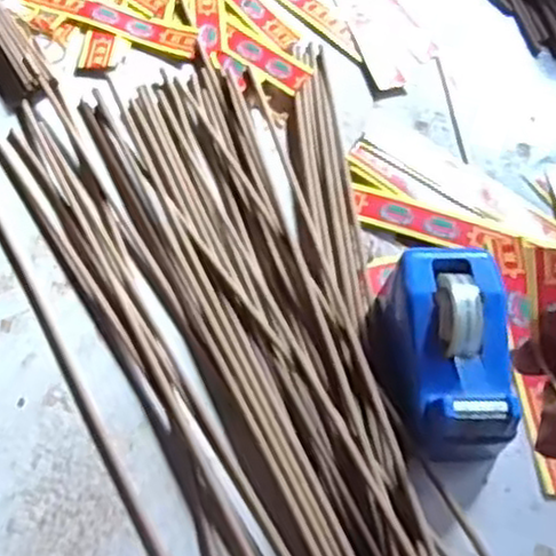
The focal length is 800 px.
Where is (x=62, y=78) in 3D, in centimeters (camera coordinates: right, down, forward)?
(-14.5, -13.4, 51.5)

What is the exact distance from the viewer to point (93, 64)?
0.527 metres

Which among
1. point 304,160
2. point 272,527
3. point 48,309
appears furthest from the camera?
point 304,160

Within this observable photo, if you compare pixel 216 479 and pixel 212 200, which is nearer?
pixel 216 479

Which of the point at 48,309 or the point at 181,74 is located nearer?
the point at 48,309

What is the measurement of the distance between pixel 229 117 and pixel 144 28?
3.84 inches

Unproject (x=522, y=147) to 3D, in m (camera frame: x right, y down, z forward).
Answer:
(0.160, -0.087, 0.538)

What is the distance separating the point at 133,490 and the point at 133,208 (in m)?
0.165

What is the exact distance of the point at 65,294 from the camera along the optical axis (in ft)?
1.492

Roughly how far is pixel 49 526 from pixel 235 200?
0.210 meters

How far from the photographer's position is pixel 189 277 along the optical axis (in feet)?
1.519

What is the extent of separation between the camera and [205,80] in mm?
532

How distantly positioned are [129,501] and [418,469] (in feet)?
0.476

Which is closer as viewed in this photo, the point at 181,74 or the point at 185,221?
the point at 185,221

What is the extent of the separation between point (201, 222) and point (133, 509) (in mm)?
167

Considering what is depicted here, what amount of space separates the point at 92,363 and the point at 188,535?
10.2cm

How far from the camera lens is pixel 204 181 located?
495 millimetres

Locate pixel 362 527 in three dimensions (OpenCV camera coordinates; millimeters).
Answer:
(39, 120, 412)

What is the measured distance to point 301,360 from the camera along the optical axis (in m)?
0.449

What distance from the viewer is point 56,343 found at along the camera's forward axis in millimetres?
440

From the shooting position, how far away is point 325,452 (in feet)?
1.407

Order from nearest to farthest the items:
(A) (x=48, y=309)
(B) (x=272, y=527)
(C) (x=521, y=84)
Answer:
(B) (x=272, y=527)
(A) (x=48, y=309)
(C) (x=521, y=84)

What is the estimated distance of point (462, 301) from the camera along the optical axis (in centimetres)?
41.4
